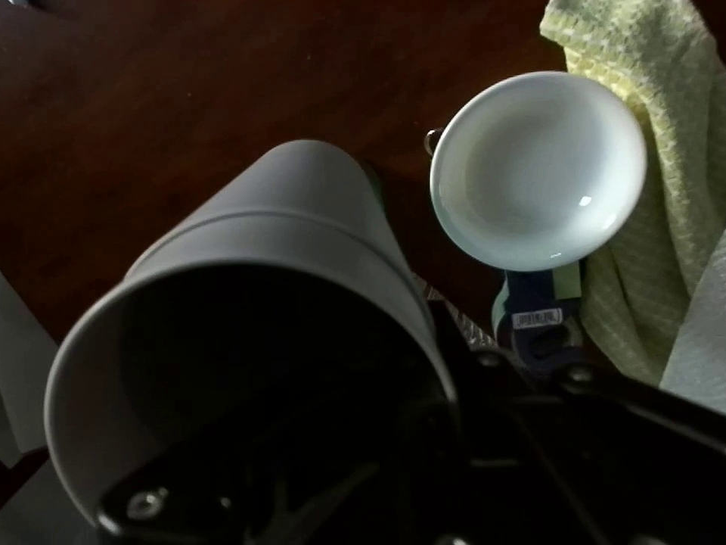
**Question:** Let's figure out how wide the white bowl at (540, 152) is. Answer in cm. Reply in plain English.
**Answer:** The white bowl at (540, 152): about 13.4 centimeters.

